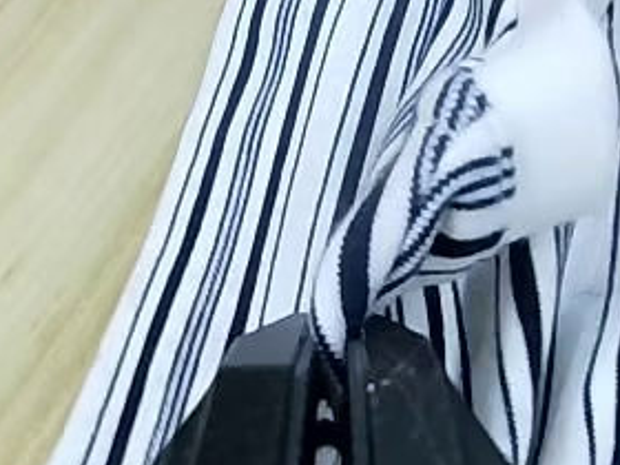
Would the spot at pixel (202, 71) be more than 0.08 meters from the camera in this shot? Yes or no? yes
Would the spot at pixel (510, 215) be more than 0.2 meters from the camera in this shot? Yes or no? no
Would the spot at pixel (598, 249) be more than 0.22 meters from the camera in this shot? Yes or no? no
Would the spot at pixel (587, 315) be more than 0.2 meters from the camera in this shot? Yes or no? no
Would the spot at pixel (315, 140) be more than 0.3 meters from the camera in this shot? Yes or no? no
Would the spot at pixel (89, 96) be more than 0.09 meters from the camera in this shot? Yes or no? yes
